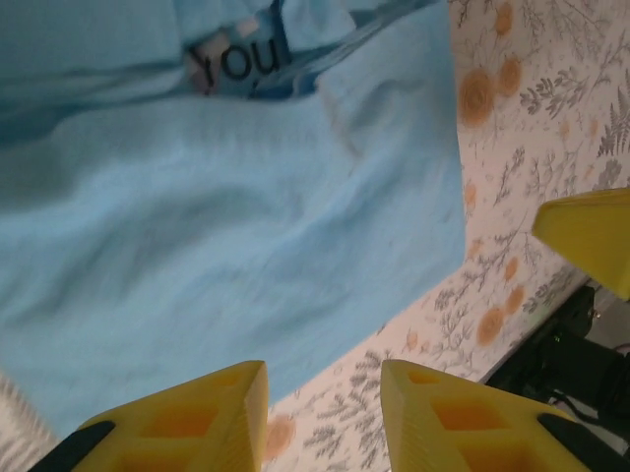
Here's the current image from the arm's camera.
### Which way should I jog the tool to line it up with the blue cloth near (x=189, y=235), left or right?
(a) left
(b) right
a

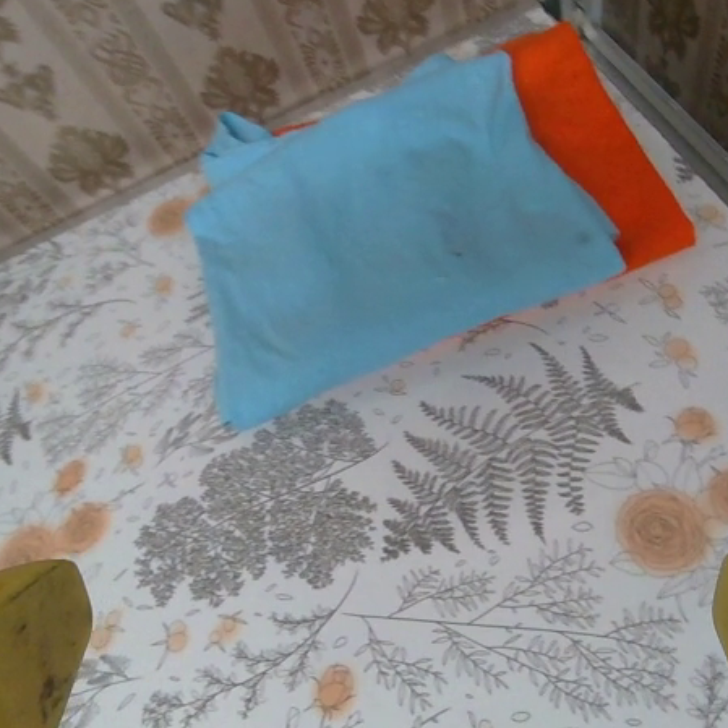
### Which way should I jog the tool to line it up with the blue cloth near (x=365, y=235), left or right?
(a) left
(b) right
a

